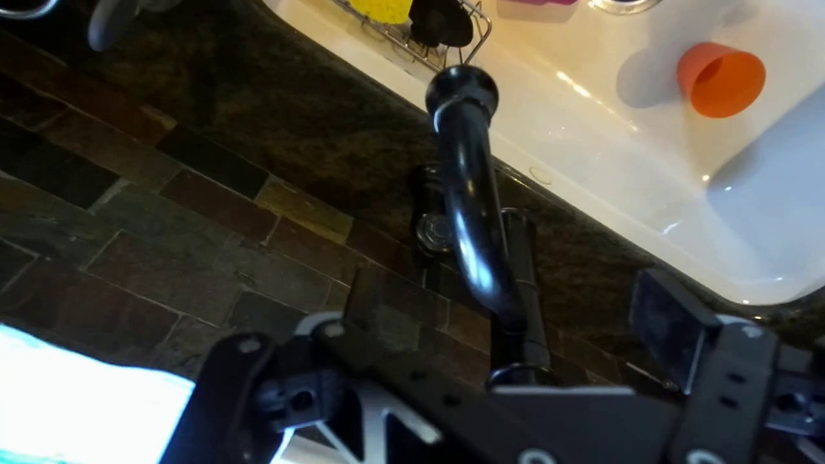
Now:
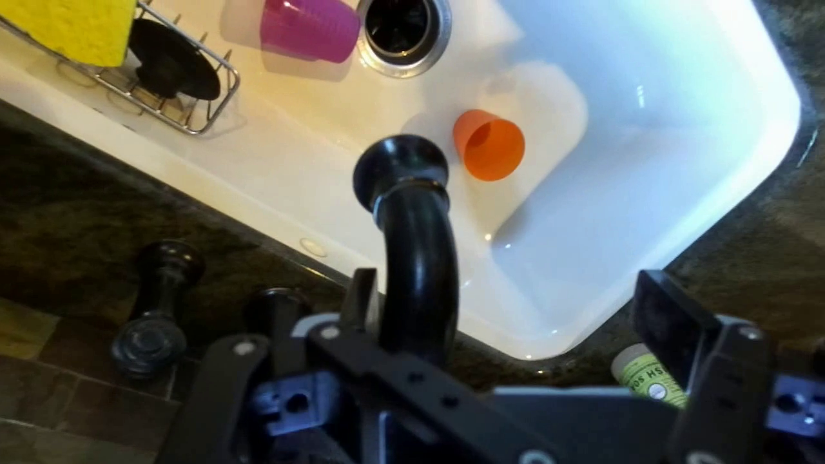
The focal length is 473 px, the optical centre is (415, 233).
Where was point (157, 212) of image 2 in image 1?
[427, 139]
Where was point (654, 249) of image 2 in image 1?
out of view
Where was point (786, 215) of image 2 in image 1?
out of view
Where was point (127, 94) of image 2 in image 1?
[405, 45]
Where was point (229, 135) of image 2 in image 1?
hidden
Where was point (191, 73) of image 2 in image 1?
[450, 24]
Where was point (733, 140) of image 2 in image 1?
out of view
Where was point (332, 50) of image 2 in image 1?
out of view
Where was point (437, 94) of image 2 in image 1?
[665, 28]
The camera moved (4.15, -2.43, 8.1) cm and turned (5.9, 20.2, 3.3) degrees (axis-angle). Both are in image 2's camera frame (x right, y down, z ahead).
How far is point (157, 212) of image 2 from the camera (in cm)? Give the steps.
Same point in image 1: (427, 139)
Lens distortion: small
With the camera's turn undone = (427, 139) rotated by (-5.9, -20.2, -3.3) degrees = (251, 190)
Parallax in x = 251 - 157 = 94 px
Pixels from centre = 251 - 415 = -164 px
Depth = (focal length * move right - pixels from centre * move ahead) / parallax = (473 * 4.15 - (-164) * 8.1) / 94 = (1962.95 - (-1328.4)) / 94 = 3291.35 / 94 = 35.0 cm
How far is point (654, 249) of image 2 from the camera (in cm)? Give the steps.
Same point in image 1: out of view, so can't triangulate
Depth by eye ~ 54.5 cm
